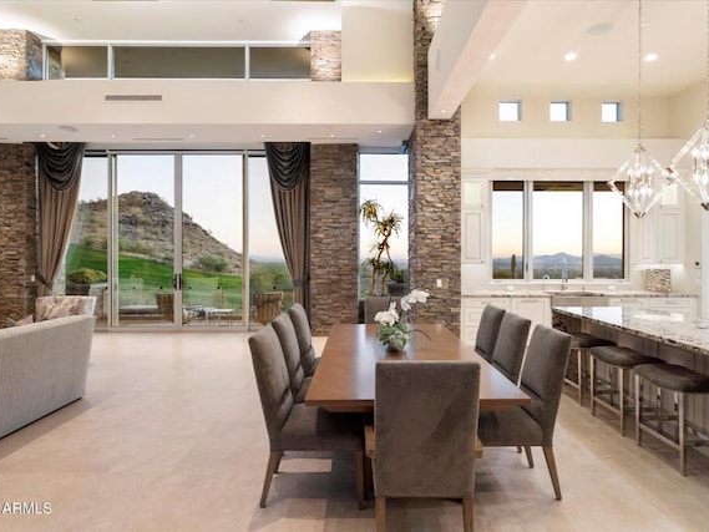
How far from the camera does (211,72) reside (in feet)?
21.9

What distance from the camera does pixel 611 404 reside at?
3734mm

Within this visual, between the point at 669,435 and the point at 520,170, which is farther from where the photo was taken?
the point at 520,170

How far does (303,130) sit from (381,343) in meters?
4.08

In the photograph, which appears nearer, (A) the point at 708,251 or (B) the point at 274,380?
(B) the point at 274,380

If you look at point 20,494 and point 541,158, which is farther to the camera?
point 541,158

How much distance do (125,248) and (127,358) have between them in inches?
106

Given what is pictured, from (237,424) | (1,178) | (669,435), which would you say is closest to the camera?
(669,435)

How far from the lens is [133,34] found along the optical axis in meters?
6.79

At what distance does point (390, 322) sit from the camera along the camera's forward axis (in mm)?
2987

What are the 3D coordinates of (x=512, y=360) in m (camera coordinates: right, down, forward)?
(1.06, 0.63, 2.91)

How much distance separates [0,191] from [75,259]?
1.54 metres

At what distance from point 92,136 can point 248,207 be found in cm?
253

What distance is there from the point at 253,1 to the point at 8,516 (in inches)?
239

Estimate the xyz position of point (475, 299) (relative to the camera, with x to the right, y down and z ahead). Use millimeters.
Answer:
(1697, 471, 6126)

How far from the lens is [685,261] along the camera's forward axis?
6375 millimetres

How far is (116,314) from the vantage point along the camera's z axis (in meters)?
7.93

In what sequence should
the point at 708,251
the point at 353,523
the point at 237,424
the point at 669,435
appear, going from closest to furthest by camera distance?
the point at 353,523, the point at 669,435, the point at 237,424, the point at 708,251

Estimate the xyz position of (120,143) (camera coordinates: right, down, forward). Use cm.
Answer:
(-398, -208, 753)

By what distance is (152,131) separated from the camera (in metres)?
6.42

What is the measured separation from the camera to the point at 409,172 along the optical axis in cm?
657

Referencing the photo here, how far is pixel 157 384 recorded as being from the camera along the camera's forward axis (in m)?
4.77

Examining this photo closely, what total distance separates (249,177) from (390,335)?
5714 millimetres
